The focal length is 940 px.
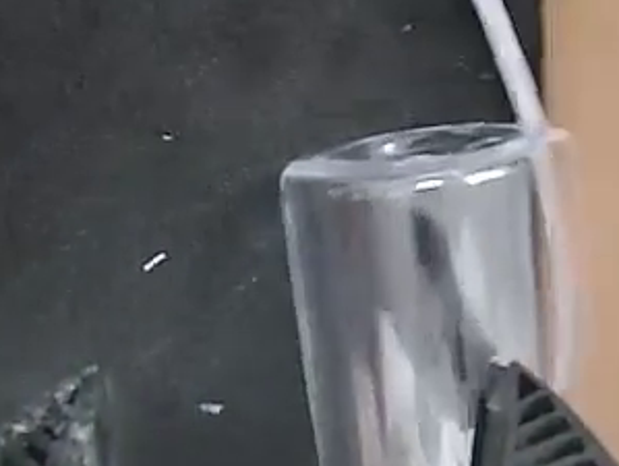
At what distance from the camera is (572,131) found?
15.6 centimetres

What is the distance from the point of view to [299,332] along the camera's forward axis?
0.530 feet

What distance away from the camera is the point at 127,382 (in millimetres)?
158

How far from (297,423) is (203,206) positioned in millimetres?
43

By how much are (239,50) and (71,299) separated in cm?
4.9

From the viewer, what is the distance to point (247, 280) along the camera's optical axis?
6.28 inches

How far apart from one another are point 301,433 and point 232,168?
0.05m

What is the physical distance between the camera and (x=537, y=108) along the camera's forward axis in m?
0.17

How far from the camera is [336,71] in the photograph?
157mm

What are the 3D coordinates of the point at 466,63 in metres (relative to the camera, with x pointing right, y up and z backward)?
(0.026, 0.028, -0.161)

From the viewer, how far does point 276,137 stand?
15.6 centimetres

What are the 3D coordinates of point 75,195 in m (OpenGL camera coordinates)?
(-0.038, 0.006, -0.150)

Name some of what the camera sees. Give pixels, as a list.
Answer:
- clear bottle (417, 394)

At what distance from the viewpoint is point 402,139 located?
0.16m

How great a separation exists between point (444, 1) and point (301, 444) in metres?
0.08
